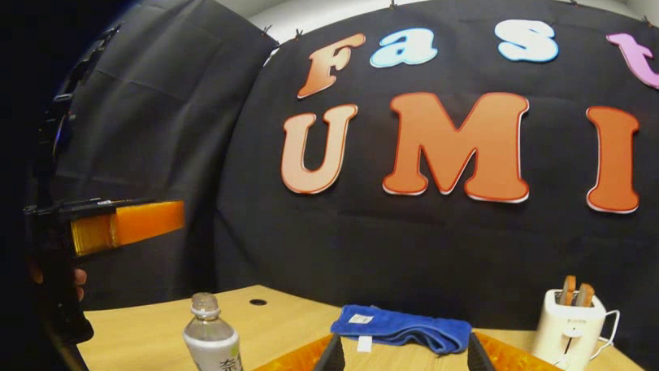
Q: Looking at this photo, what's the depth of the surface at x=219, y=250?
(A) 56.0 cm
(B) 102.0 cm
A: B
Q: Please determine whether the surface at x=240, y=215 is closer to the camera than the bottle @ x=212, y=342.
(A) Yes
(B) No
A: B
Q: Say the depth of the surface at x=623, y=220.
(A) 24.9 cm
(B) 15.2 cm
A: A
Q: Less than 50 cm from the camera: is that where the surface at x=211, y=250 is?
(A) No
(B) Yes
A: A
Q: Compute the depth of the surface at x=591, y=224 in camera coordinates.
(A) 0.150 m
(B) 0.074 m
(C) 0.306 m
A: C
